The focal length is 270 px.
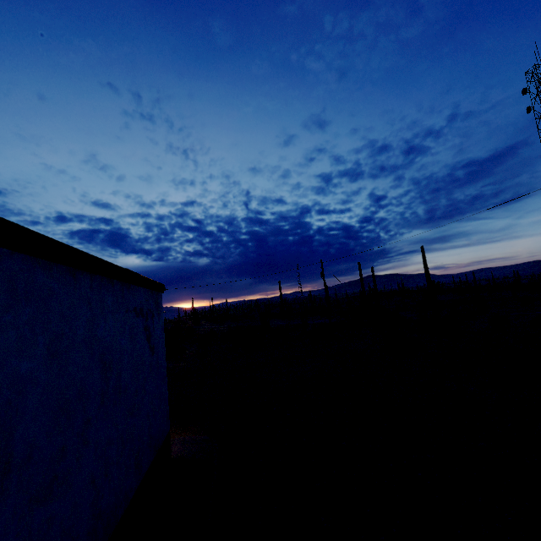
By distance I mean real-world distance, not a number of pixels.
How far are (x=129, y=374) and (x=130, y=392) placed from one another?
34 centimetres

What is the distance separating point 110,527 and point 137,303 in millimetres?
3859

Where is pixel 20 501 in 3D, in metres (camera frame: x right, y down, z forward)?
(-2.39, 2.21, 2.58)

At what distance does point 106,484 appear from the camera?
13.6 ft

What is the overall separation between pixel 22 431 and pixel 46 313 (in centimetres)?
122

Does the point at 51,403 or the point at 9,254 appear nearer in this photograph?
the point at 9,254

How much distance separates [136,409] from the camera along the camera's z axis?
18.3 feet

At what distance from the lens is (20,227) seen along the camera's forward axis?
110 inches

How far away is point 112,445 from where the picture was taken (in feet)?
14.5

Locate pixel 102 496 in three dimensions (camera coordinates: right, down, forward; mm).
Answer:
(-2486, 3350, 4008)

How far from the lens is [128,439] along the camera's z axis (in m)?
5.05

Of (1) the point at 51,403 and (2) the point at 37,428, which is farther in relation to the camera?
(1) the point at 51,403

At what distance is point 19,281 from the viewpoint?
9.28 ft

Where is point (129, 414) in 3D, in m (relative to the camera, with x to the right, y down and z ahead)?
(-2.72, 2.79, 5.23)

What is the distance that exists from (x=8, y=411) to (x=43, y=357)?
63cm

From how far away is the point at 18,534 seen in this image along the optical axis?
8.27ft

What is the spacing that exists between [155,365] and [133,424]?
6.19 feet

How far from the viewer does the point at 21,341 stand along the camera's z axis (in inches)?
109

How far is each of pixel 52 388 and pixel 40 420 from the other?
348 mm

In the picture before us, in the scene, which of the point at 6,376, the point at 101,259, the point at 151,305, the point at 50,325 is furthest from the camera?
the point at 151,305

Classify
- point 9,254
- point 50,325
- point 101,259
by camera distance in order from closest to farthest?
point 9,254, point 50,325, point 101,259

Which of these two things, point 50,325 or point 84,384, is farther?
point 84,384

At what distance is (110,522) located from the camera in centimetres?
415
